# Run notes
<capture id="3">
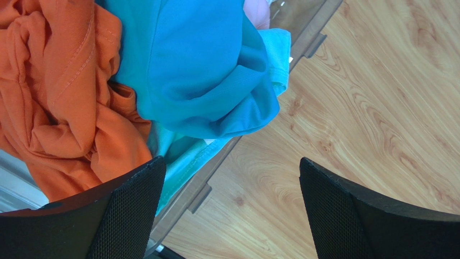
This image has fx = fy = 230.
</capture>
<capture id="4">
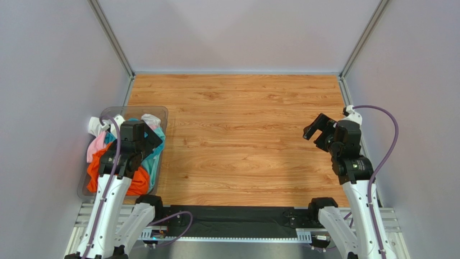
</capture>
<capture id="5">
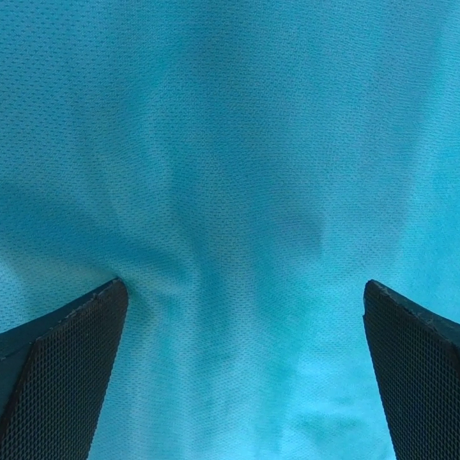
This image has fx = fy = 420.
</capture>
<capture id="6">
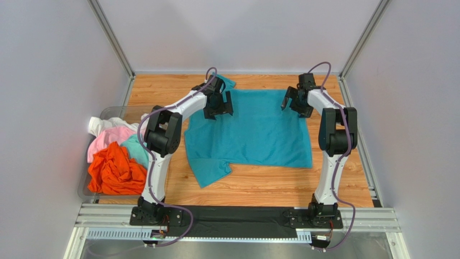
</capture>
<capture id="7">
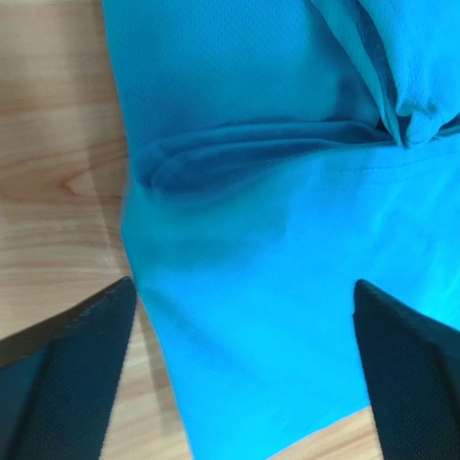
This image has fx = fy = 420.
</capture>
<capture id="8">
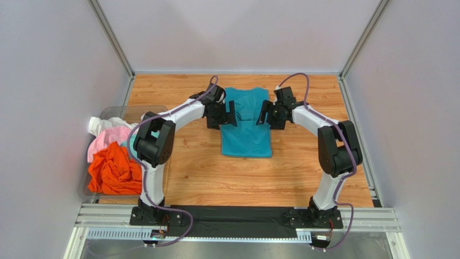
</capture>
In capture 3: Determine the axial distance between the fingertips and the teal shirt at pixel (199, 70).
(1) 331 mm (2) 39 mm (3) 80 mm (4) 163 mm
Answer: (3) 80 mm
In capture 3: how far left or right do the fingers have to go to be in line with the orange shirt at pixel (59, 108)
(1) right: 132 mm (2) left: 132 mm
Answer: (2) left: 132 mm
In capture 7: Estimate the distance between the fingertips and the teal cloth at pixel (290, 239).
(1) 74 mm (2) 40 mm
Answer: (2) 40 mm
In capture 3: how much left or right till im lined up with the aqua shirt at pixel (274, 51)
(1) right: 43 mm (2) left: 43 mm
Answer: (1) right: 43 mm
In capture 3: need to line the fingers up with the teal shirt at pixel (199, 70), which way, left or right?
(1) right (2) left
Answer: (2) left
